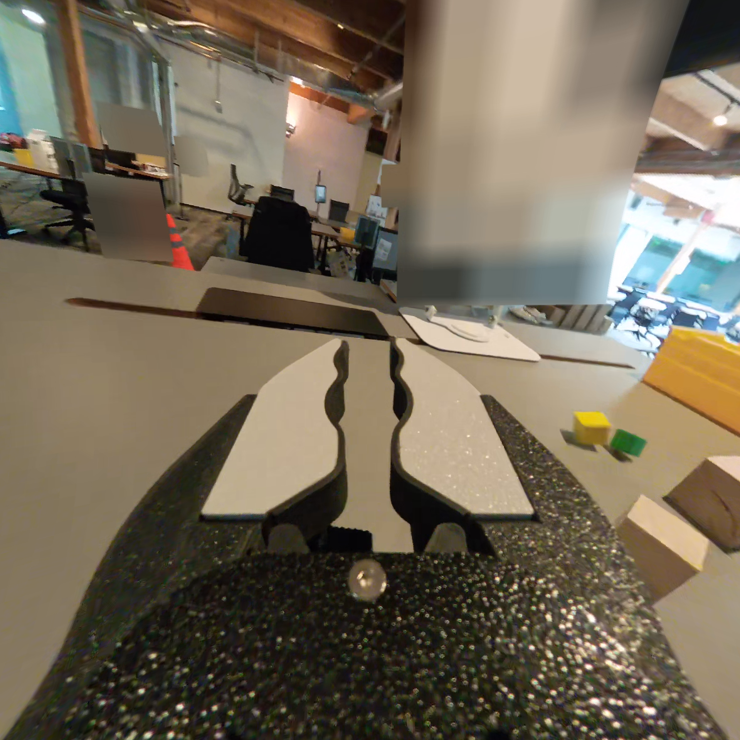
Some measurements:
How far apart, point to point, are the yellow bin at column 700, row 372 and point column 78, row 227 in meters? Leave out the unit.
5.01
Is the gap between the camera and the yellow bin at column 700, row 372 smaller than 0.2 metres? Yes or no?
No.
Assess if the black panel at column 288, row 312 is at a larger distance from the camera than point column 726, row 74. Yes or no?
No.
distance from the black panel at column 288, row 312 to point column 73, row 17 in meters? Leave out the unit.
6.87
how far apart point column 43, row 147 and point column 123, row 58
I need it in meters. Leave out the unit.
3.58
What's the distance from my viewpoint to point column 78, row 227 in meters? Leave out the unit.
3.42
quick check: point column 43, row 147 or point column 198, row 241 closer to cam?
point column 43, row 147
